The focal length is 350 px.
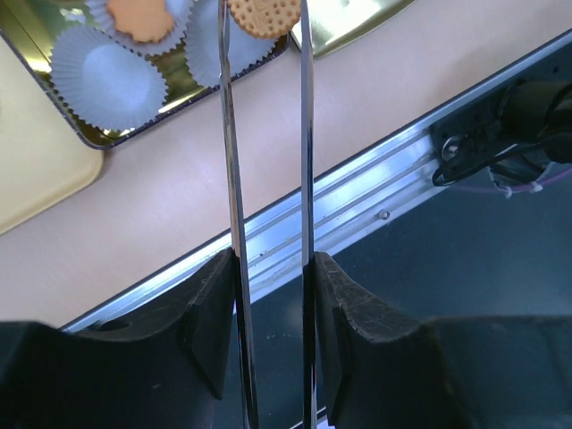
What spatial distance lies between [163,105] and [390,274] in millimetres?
317

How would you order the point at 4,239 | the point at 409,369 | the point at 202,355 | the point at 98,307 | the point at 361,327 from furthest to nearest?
the point at 98,307 → the point at 4,239 → the point at 202,355 → the point at 361,327 → the point at 409,369

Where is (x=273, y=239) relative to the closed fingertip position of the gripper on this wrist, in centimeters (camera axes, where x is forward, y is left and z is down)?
(22.5, 1.0, 0.5)

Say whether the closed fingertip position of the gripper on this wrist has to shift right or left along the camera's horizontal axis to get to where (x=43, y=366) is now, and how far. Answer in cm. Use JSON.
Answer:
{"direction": "left", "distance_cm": 2.1}

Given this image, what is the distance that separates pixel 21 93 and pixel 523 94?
17.37 inches

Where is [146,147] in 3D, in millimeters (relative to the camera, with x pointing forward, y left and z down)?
(307, 126, -63)

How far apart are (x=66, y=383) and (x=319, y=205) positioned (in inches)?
13.26

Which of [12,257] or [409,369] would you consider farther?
[12,257]

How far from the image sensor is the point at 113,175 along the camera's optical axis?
309 millimetres

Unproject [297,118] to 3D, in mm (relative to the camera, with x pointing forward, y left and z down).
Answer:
(330, -8, -95)

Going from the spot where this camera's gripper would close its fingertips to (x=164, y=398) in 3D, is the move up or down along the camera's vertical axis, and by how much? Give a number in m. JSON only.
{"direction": "down", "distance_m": 0.018}

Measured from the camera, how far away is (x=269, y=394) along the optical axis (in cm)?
46.0

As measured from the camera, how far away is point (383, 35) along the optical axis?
320mm

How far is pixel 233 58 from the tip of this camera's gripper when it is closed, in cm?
19.2

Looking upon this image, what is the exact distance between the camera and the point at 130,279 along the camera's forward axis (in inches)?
13.84

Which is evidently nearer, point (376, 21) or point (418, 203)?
point (376, 21)

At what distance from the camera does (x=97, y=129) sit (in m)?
0.260

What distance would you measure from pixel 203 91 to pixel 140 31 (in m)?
0.058

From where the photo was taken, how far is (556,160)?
0.317m

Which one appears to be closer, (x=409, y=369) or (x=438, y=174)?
(x=409, y=369)

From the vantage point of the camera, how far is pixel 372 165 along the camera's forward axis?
0.369 m

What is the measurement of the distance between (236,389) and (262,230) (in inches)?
8.71

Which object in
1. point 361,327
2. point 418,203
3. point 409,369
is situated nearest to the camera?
point 409,369

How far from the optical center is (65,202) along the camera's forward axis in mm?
308

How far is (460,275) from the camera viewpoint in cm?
46.0

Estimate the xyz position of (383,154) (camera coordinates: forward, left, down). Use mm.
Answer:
(367, -100, -69)

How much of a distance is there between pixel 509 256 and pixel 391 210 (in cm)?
20.5
